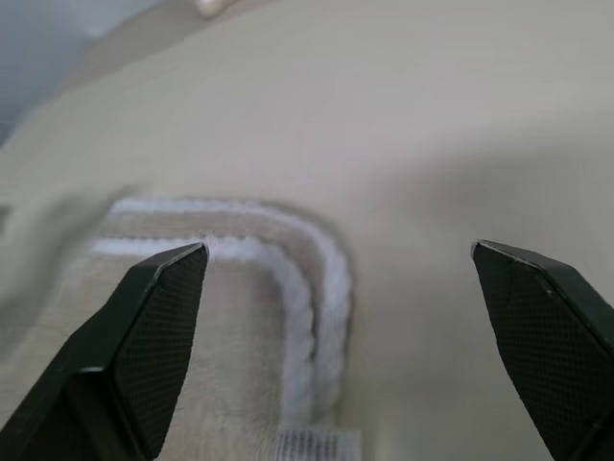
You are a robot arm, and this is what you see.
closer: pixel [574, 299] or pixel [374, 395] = pixel [574, 299]
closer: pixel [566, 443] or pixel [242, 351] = pixel [566, 443]
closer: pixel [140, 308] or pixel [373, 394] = pixel [140, 308]
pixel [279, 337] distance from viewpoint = 14.6 cm
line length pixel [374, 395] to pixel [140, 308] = 8.2 cm
